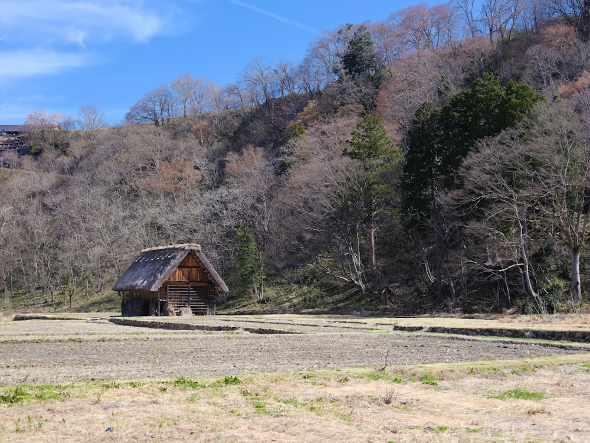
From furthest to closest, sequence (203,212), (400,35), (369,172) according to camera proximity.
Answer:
(400,35)
(203,212)
(369,172)

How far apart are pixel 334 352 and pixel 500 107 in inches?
932

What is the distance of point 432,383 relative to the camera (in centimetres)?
922

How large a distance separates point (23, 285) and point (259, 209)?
28725 mm

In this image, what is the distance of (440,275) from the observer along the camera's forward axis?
34781mm

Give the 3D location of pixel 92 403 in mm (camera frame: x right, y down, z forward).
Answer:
(-2589, 2317, 7531)

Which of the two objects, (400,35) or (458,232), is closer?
(458,232)

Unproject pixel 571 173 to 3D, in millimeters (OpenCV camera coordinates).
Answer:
(13448, -2311, 28688)

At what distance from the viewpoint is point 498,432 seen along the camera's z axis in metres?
6.23

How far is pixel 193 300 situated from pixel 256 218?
48.7 feet

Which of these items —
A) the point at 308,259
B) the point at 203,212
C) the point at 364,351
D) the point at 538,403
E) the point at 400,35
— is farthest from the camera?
the point at 400,35

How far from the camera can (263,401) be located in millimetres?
7789

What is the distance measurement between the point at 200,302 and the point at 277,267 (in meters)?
11.1

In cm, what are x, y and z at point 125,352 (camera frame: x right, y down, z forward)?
(-429, 332, 1493)

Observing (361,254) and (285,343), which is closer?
(285,343)

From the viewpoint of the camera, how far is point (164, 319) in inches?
1252

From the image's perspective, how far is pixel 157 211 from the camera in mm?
62500

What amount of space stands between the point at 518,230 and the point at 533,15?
45170mm

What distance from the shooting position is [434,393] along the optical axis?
845cm

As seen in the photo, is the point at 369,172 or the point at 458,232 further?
the point at 369,172

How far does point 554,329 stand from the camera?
1752 cm

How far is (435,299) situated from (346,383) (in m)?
27.5

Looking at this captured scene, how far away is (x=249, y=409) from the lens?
7.32m
